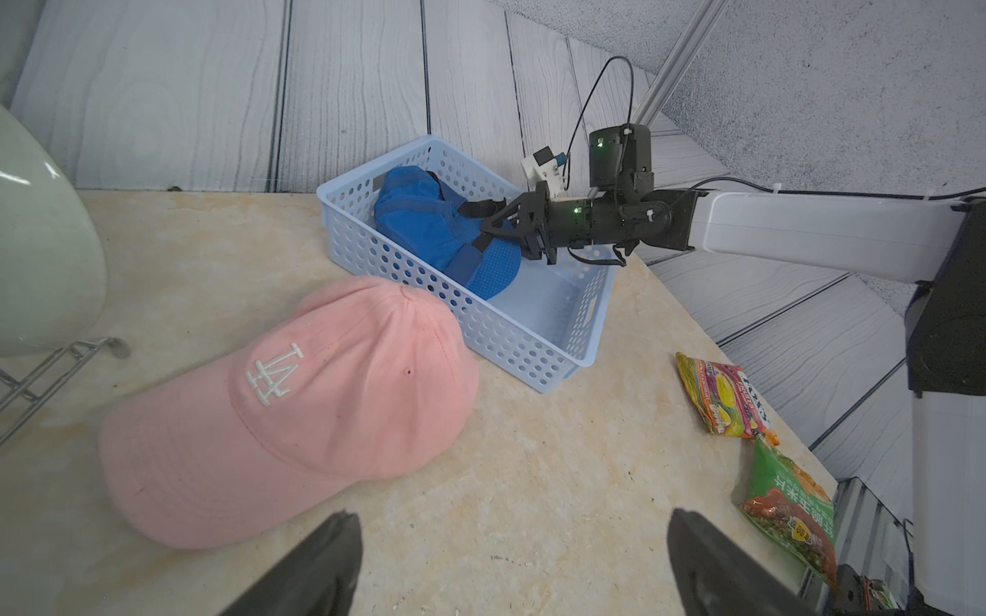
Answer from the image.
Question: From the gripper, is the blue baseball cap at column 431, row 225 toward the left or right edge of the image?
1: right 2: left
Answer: 2

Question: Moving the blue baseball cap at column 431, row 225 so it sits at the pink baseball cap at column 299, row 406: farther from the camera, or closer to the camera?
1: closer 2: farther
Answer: 1

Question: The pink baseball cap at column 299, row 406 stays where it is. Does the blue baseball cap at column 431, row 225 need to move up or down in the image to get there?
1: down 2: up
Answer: 1

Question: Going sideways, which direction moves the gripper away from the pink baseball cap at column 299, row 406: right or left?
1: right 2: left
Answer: 1

